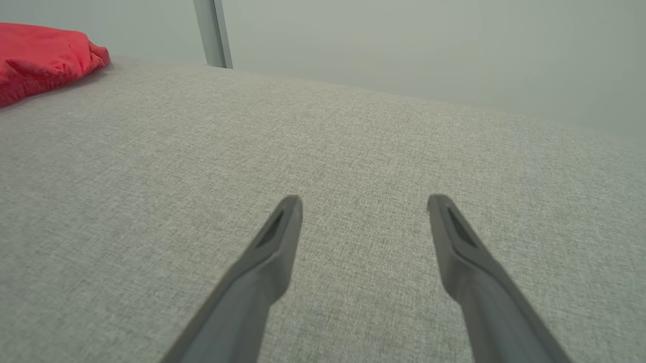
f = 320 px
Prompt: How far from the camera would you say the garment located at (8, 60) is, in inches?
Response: 10.8 inches

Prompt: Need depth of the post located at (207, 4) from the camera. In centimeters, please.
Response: 66.8 centimeters

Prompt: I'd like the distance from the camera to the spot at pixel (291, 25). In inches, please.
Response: 24.4 inches

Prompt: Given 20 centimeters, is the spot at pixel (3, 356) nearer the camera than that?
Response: Yep

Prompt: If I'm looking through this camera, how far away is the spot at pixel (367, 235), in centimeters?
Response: 15.5 centimeters

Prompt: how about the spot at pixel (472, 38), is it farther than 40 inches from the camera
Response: Nope

